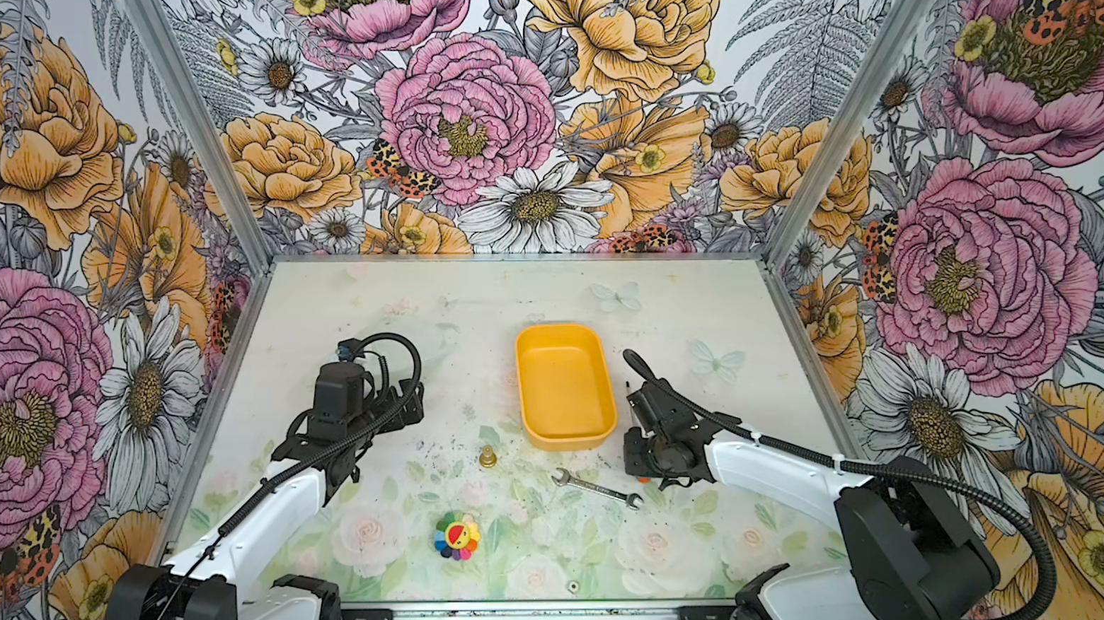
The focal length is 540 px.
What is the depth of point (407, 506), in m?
0.88
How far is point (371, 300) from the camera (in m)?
1.16
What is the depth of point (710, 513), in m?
0.87
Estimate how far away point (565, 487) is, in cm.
89.8
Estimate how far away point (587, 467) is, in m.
0.92
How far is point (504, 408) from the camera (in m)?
1.00
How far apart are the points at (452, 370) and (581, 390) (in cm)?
25.0
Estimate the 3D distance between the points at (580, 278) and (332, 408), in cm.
69.5
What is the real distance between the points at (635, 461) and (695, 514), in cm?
15.3
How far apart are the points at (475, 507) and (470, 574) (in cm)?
10.1
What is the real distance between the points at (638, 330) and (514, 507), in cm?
45.0
